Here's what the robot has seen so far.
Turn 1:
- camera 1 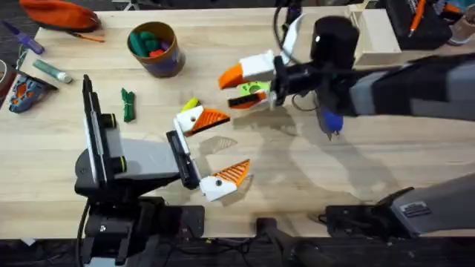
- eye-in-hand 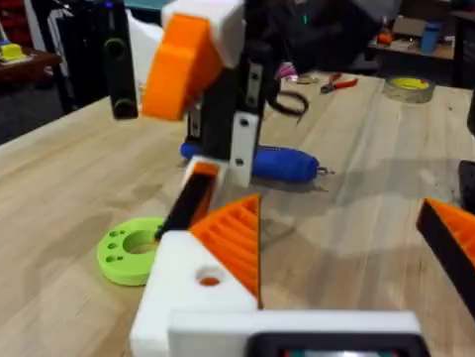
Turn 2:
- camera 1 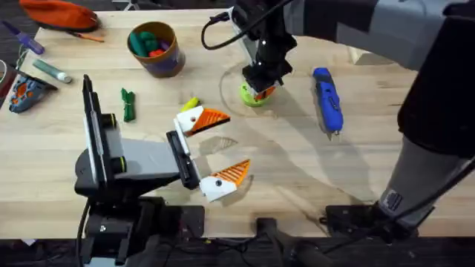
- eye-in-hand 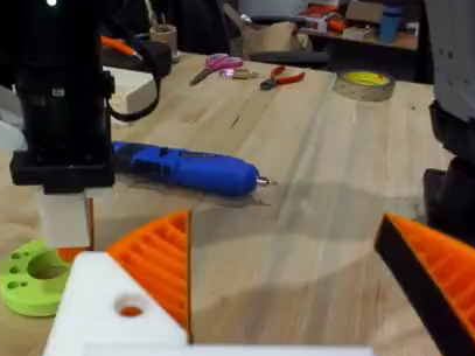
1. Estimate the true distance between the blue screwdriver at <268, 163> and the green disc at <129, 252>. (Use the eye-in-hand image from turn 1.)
8.3 inches
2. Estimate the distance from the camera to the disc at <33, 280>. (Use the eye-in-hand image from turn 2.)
13.3 inches
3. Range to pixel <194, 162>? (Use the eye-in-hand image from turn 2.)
19.5 inches
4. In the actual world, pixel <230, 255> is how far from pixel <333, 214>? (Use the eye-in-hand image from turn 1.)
12.7 inches
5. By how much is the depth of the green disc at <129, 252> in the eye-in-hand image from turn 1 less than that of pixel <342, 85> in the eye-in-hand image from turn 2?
17.5 inches
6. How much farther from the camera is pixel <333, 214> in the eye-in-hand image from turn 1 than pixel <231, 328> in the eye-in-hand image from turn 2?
4.0 inches
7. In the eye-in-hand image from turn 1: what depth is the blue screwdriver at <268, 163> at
19.4 inches
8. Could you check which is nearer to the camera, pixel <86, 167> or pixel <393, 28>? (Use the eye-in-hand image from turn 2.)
pixel <86, 167>
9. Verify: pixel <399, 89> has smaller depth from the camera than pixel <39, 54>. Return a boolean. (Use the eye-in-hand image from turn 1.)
true
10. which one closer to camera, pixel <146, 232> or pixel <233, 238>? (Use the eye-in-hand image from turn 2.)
pixel <146, 232>
